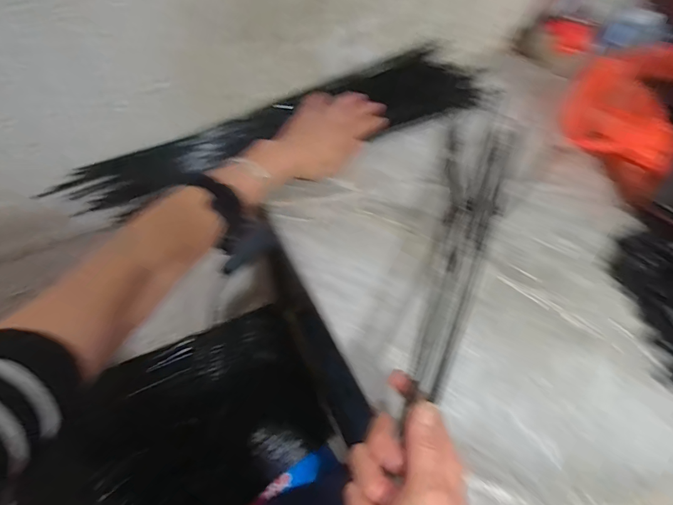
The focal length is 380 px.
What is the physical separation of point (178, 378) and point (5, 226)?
1.844 feet

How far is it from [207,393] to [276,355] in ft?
0.627

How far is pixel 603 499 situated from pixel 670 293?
0.236 meters

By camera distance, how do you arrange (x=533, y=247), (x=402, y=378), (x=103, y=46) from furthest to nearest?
(x=533, y=247), (x=103, y=46), (x=402, y=378)

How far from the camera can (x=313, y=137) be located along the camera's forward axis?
1.598ft

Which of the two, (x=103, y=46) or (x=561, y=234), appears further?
(x=561, y=234)

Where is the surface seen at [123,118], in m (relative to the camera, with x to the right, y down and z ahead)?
(-0.258, -0.163, 0.466)

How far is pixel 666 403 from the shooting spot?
1.241ft

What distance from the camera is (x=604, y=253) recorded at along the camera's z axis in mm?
465

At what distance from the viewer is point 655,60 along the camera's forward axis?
570 mm

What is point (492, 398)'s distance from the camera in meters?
0.373

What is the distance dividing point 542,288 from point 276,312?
71.3 centimetres

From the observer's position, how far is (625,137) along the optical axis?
49.2 cm

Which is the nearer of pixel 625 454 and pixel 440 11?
pixel 625 454

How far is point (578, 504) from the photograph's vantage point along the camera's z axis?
33.7 centimetres

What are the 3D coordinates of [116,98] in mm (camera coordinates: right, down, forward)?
(-262, -183, 458)

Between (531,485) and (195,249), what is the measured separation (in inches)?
14.62

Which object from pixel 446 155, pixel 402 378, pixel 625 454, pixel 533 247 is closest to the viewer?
pixel 402 378

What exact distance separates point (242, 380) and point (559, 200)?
82.5 centimetres

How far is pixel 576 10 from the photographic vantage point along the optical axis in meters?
0.593

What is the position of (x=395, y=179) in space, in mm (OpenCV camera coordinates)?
(78, -97, 509)

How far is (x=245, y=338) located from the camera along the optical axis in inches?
39.38

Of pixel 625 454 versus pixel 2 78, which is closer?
pixel 625 454
